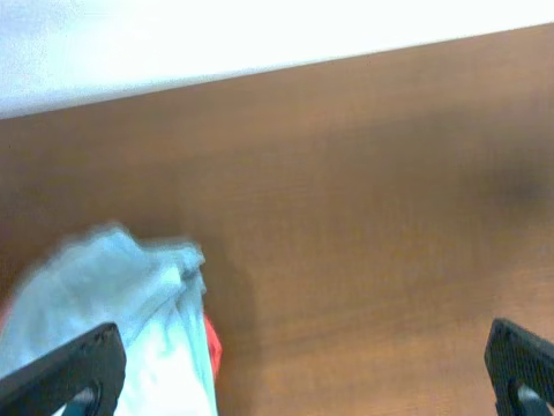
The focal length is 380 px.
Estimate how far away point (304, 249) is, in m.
0.417
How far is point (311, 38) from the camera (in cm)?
55.1
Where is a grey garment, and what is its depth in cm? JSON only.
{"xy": [115, 281], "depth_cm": 33.6}
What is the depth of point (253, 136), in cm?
50.5
